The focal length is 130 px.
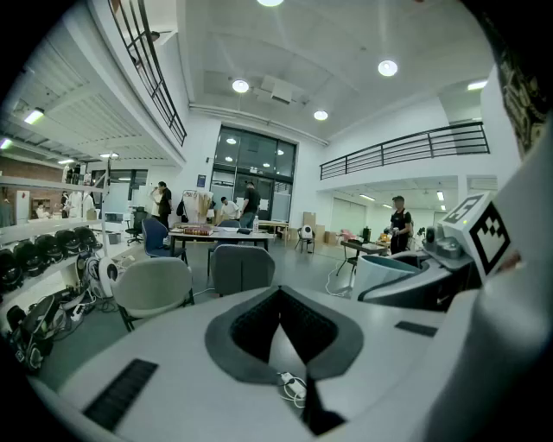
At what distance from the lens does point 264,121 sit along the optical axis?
450.4 cm

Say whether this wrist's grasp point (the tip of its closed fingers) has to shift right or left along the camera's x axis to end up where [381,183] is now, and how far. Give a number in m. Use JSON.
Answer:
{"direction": "right", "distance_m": 3.189}

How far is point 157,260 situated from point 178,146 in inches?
165.55

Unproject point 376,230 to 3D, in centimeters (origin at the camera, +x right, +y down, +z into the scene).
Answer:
(540.3, 46.3, 610.9)

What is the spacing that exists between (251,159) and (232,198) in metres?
1.848

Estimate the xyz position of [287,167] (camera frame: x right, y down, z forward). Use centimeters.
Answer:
(47.4, -251.2, 572.0)

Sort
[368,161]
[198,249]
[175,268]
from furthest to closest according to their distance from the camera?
1. [368,161]
2. [198,249]
3. [175,268]

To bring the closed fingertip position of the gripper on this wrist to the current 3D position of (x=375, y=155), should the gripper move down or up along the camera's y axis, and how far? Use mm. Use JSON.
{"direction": "up", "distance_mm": 2191}

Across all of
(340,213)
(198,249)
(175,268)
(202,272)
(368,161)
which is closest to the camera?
(175,268)

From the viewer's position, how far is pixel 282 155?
5.562m

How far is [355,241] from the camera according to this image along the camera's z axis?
7.028 feet

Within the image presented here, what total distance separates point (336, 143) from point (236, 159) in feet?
14.467

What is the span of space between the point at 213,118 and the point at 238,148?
62.36 inches

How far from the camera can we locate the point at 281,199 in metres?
5.774

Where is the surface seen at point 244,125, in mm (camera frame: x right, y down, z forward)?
(-1329, -3931, 4494)

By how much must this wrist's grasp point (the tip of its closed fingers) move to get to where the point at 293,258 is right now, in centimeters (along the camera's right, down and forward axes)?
(38.2, 81.1, 292.6)

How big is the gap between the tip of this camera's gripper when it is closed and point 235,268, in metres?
0.722

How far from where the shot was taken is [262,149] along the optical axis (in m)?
5.202

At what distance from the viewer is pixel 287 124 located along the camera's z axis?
4873 mm

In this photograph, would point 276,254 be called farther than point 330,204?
No

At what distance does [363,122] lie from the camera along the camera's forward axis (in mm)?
3648

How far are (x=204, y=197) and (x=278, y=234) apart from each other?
326.8 centimetres

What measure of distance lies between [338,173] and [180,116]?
6.107m

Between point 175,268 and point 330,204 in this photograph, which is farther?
point 330,204

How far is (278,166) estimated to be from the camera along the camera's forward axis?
555.3cm

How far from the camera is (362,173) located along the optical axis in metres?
3.728

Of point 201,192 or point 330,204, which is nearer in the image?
point 201,192
